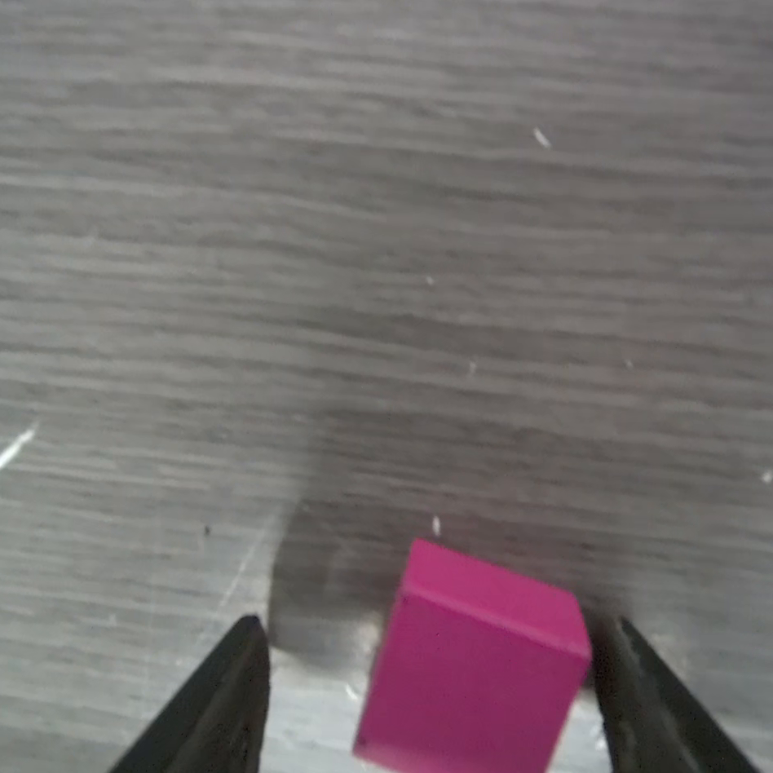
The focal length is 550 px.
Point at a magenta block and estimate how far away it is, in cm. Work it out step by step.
Position in the image: (483, 657)
Edges: (382, 647), (567, 714)
Apparent size = √((567 − 382)² + (714 − 647)²) = 197 px
Actual size ≈ 2.9 cm
Distance = focal length × actual size ÷ apparent size = 550 × 2.9 ÷ 197 = 8.1 cm
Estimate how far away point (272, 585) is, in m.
0.100
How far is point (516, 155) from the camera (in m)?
0.087
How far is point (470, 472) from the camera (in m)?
0.094
